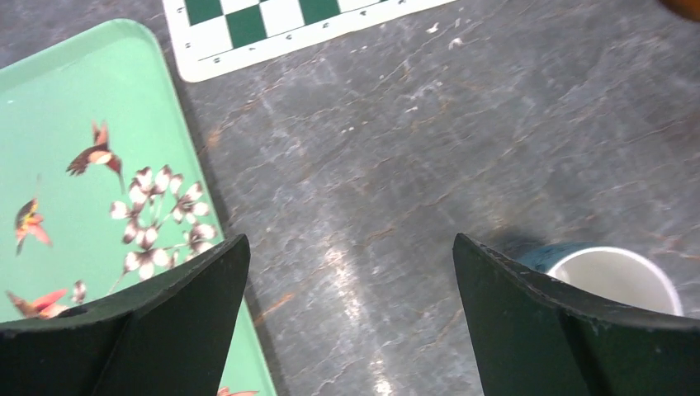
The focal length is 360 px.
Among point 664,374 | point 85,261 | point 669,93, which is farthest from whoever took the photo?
point 85,261

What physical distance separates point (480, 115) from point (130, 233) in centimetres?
34.9

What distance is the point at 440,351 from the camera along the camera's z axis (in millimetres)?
313

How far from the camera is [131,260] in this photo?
344 millimetres

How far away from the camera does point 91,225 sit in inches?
13.80

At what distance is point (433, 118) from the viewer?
0.322 m

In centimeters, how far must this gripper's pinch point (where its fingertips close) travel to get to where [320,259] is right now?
18.5

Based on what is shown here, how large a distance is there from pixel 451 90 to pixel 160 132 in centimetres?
28.0

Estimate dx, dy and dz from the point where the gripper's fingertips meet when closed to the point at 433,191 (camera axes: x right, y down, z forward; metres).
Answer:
(0.072, -0.025, 0.170)

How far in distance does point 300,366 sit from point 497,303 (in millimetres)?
270

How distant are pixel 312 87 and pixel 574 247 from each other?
0.829ft

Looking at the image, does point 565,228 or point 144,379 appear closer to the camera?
point 144,379

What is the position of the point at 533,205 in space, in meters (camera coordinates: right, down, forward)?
(0.155, 0.005, 0.310)

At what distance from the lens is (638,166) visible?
30.2 cm

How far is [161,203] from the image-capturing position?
1.125 feet

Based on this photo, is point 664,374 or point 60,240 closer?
point 664,374

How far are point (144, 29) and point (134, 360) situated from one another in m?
0.368

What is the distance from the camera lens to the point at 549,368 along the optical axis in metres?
0.077

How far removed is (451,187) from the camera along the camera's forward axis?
0.318 meters

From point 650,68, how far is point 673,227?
136 mm

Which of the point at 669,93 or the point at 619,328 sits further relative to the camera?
the point at 669,93

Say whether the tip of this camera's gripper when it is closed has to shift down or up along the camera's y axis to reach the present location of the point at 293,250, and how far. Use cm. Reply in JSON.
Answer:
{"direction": "down", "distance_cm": 2.9}

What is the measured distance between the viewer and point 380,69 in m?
0.330

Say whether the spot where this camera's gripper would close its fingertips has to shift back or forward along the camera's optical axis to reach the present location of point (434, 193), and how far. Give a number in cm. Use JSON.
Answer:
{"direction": "forward", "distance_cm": 17.0}

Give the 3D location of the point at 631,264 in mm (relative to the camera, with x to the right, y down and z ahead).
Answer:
(164, 39, 211)

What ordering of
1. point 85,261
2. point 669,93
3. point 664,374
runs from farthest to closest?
point 85,261
point 669,93
point 664,374

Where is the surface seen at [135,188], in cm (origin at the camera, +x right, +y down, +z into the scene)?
(-21.5, -1.1, 34.7)
